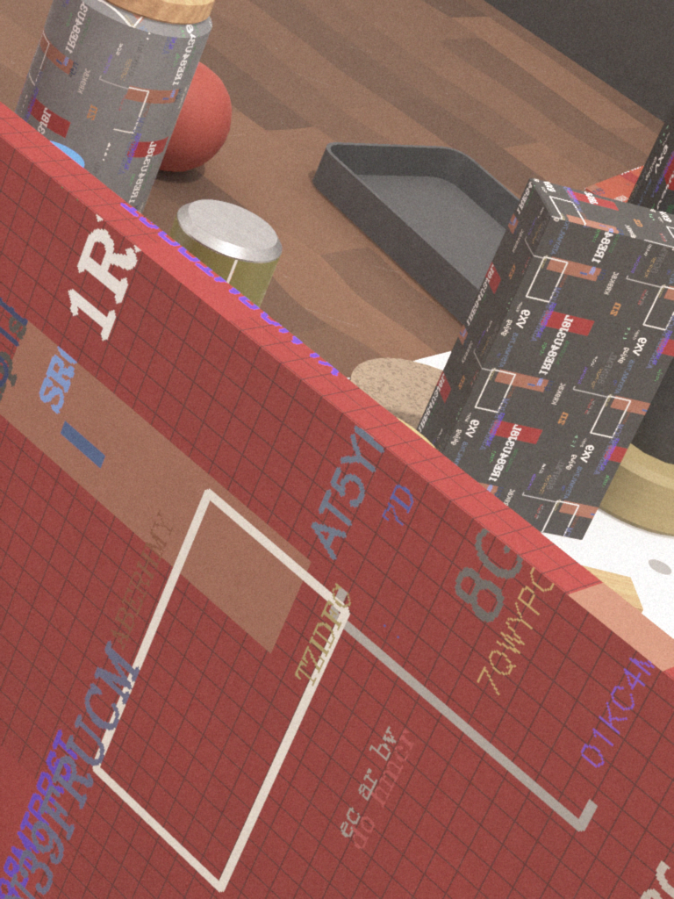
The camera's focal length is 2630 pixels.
**Looking at this photo, what's the depth of the box at (559, 355), in metres?**
roughly 1.33 meters

**How far apart are the surface at (322, 439) and the box at (559, 355) in real space, point to point, in metres?**
roughly 0.47 meters

**Is the surface at (428, 189) or is the surface at (419, 395) the farther one from the camera?**
the surface at (428, 189)

**depth from camera for the surface at (187, 197)
Give it in metres.**
roughly 1.59 meters

**How much distance lies between the surface at (65, 610) and the surface at (428, 189), point to point, in metres?**
roughly 0.81 meters

**Which one is less deep in the scene, the surface at (65, 610) or the surface at (75, 125)?**
the surface at (65, 610)

